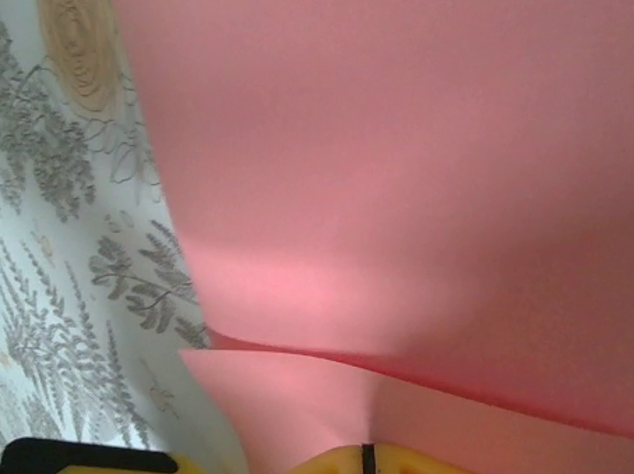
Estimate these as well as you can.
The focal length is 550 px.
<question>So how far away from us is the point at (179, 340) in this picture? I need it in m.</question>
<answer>0.145 m</answer>
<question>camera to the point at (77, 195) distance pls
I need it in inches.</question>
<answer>6.5 in</answer>
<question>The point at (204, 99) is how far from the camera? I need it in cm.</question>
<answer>10.4 cm</answer>
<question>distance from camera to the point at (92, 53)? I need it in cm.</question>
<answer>13.4 cm</answer>
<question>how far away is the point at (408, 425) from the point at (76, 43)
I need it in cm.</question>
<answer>11.8 cm</answer>
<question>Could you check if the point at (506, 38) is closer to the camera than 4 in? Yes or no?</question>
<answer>yes</answer>
